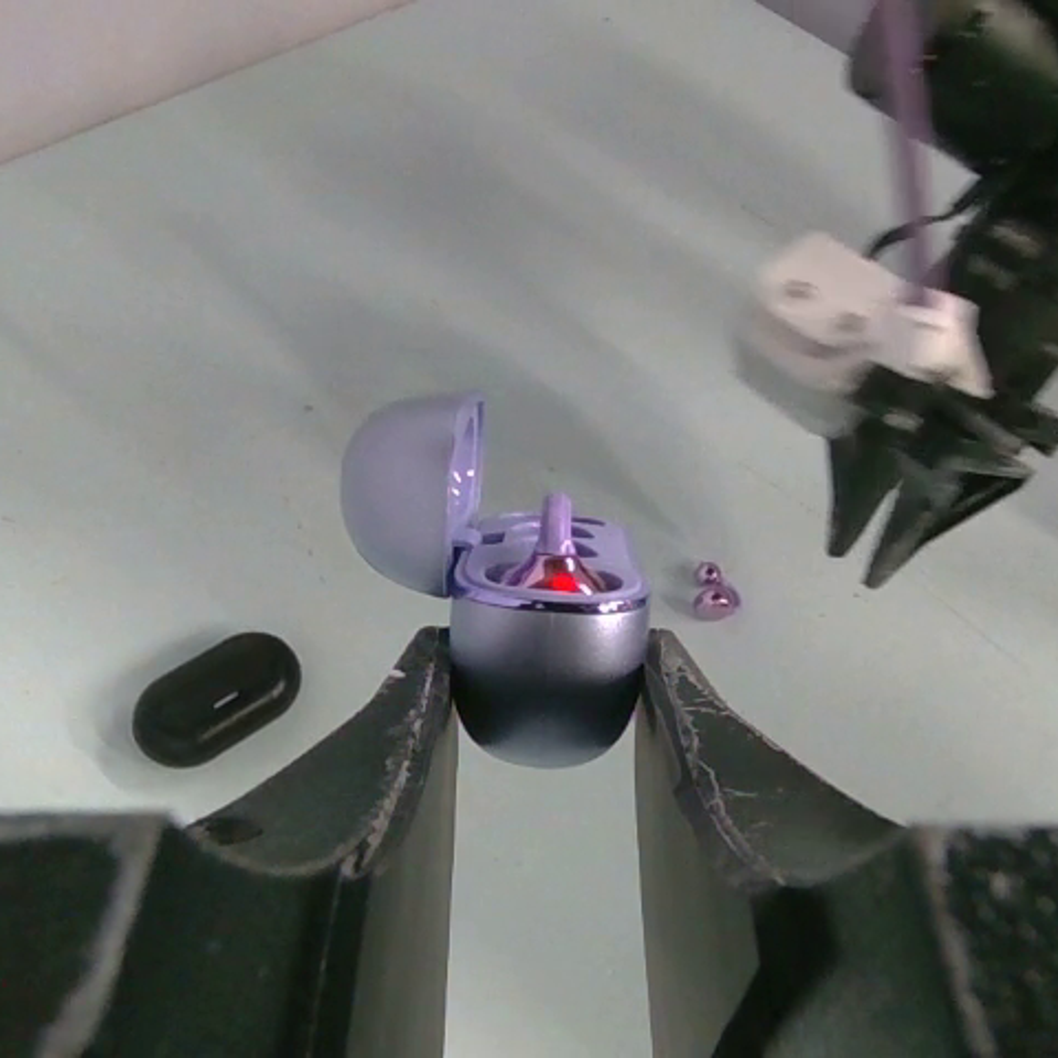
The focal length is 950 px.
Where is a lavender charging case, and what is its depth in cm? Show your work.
Location: (545, 644)
Edge pixels: (406, 401), (611, 741)
Apparent size = sqrt((611 - 406)**2 + (741 - 401)**2) = 397 px
Actual size ~ 5.3 cm
Depth = focal length * actual size / apparent size = 950 * 5.3 / 397 = 12.7 cm
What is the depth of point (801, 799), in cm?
8.3
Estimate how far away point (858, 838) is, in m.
0.073
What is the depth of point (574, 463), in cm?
49.6
